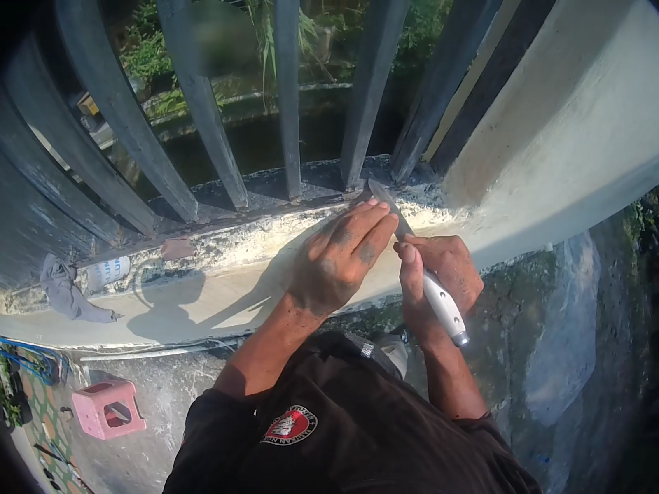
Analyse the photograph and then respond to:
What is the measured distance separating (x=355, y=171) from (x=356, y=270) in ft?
0.36

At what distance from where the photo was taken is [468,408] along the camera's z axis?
10.93 inches

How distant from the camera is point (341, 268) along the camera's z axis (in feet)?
0.72

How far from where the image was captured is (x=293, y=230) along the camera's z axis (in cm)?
30.4

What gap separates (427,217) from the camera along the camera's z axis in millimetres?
308

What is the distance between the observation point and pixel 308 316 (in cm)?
27.2

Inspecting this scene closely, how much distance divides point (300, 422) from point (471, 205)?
1.088 ft

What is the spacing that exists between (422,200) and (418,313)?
0.525ft

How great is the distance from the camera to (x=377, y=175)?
1.012 ft

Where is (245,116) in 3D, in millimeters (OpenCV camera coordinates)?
(-503, -755, 1284)

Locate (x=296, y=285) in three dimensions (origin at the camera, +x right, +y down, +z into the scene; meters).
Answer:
(-0.035, 0.041, 0.266)

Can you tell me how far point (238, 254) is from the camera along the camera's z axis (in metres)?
0.29

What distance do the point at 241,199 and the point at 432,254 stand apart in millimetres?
198

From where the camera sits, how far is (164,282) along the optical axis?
0.903 feet

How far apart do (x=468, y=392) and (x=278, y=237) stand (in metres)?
0.34

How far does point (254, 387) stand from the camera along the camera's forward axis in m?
0.30

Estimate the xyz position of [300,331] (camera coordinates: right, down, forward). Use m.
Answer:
(-0.034, 0.097, 0.279)

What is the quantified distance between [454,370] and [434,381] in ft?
0.16
